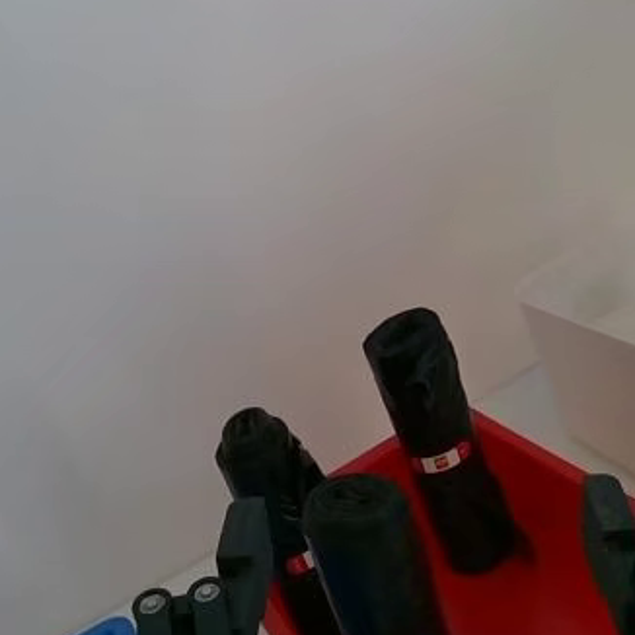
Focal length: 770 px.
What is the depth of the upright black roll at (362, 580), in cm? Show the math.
True size ≈ 3.9 cm
Endpoints: (325, 592), (427, 560)
Apparent size = √((427 − 325)² + (592 − 560)²) = 107 px
Depth = focal length × true size / apparent size = 770 × 3.9 / 107 = 28.1 cm
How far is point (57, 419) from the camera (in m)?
0.46
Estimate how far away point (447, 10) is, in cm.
56.2
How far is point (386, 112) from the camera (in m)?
0.55
